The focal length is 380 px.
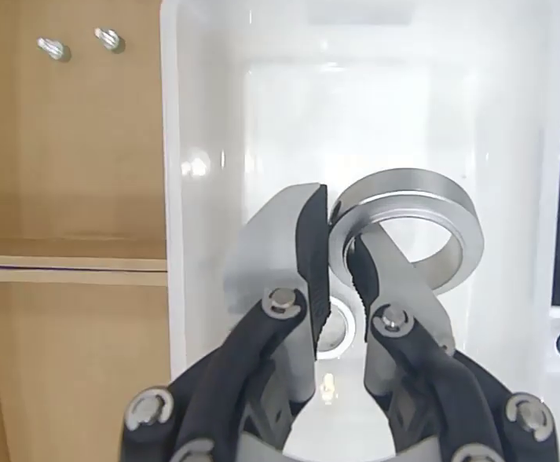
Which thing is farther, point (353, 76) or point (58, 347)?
point (58, 347)

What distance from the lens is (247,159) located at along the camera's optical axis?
285 mm

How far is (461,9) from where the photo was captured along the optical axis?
182 mm

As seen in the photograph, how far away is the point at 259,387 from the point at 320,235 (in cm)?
5.0

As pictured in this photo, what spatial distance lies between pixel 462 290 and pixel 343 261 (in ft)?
0.597

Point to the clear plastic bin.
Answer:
[178, 115]

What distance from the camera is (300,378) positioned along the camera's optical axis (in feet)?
0.311

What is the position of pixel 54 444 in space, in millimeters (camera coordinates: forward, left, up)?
(342, 192, -182)

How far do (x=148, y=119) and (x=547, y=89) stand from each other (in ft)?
0.866

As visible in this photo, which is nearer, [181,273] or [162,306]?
[181,273]

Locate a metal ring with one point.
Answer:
(456, 232)

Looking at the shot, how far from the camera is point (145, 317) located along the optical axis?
31.3 centimetres

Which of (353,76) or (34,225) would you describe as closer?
(353,76)

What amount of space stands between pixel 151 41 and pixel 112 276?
17.5 cm

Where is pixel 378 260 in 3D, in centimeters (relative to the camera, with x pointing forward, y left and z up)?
(10.5, -2.8, -0.8)

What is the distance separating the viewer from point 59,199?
1.041ft

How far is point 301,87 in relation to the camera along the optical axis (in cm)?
27.3

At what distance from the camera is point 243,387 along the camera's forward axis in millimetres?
77

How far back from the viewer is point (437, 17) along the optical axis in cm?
19.5
